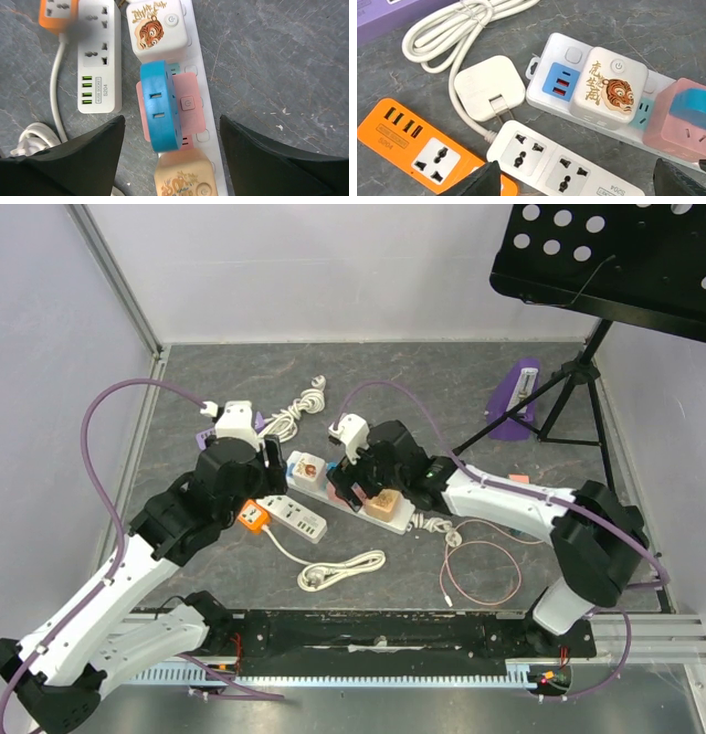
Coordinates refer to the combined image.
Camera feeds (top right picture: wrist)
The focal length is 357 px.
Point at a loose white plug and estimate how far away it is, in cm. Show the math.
Location: (488, 88)
Endpoints: (461, 101), (518, 74)
Apparent span = sqrt((518 - 461)**2 + (101 - 74)**2) = 63 px
Physical span ~ 6.4 cm
Depth = focal length * physical span / apparent span = 357 * 6.4 / 63 = 36.3 cm
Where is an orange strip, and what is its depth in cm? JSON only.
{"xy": [422, 146], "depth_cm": 33.3}
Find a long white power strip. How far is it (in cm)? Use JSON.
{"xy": [541, 80], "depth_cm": 35.8}
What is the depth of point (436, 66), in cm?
37.8
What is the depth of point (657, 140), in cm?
31.7
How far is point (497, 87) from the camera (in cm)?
36.7
